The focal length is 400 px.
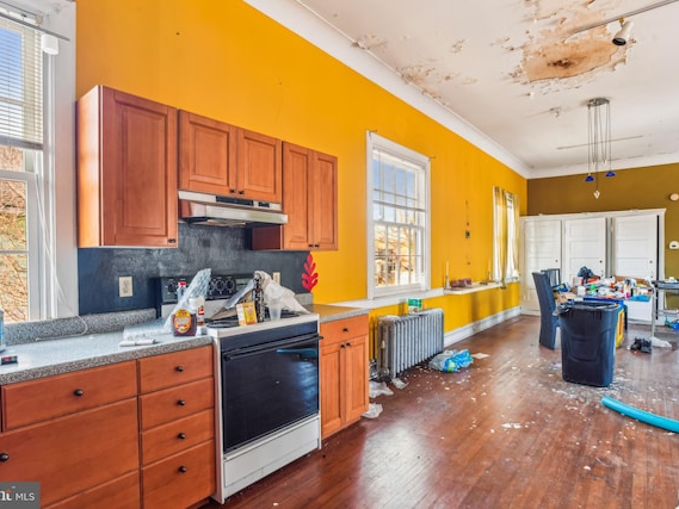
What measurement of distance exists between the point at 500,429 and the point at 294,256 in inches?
82.0

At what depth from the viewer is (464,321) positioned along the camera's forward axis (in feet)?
20.3

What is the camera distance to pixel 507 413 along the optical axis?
131 inches

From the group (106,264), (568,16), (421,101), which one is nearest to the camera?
(106,264)

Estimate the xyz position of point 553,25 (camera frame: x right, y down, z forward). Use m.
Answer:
(1.85, -1.98, 3.43)

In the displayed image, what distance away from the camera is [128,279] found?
225 centimetres

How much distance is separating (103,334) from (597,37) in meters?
4.60

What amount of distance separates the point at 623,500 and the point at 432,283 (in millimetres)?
3192

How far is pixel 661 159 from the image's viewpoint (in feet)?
25.3

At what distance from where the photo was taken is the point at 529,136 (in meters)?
6.71

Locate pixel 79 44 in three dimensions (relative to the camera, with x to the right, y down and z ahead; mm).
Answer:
(-1365, -1101, 2074)

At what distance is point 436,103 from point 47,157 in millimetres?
4543

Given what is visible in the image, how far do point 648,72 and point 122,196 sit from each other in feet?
17.5

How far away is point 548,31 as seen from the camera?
11.6ft

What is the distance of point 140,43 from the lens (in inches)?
91.1

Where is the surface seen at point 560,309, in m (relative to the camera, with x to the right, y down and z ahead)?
(2.28, 0.57, 4.09)

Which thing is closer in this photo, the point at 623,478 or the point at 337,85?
the point at 623,478

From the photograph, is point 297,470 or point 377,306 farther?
point 377,306

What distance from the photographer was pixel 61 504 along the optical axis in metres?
1.51

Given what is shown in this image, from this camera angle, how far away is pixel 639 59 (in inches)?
159

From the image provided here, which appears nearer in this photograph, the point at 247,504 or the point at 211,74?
the point at 247,504

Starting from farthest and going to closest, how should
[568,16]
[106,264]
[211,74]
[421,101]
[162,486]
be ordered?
[421,101]
[568,16]
[211,74]
[106,264]
[162,486]

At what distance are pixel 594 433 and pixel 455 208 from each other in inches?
139
